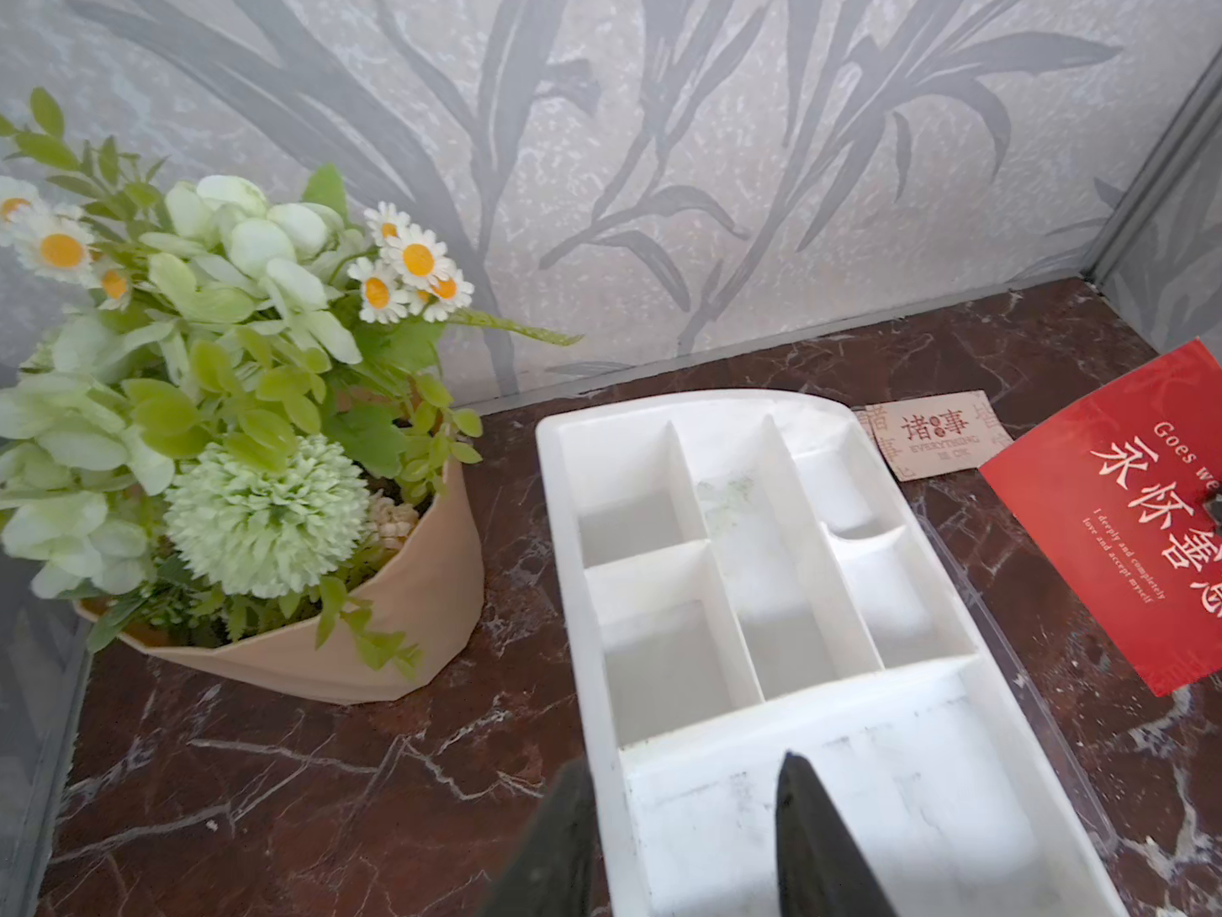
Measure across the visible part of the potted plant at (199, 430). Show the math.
Physical size: about 21.7 cm
Opposite edges: (141, 649), (263, 192)
Size in pixels = sqrt((263 - 141)^2 + (649 - 192)^2) = 473 px
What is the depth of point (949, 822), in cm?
22.6
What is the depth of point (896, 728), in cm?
24.4
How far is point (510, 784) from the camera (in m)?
0.407
